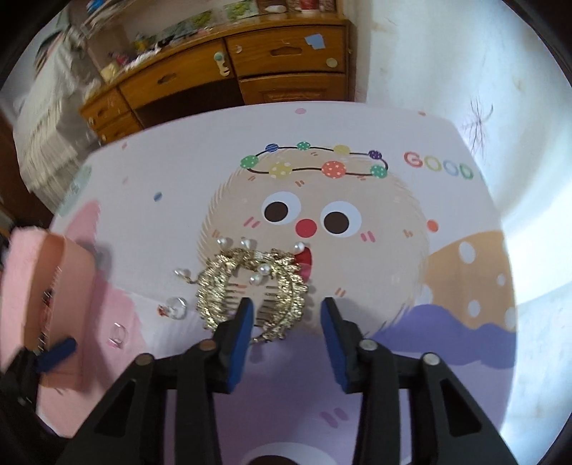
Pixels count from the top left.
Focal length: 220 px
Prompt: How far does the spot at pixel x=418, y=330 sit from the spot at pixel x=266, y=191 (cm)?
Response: 15.2cm.

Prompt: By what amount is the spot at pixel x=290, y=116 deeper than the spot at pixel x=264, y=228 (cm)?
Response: 5.5cm.

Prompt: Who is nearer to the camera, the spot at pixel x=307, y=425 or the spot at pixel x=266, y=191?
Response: The spot at pixel x=307, y=425.

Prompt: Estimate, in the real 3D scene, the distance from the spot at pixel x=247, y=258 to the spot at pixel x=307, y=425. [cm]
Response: 11.8cm.

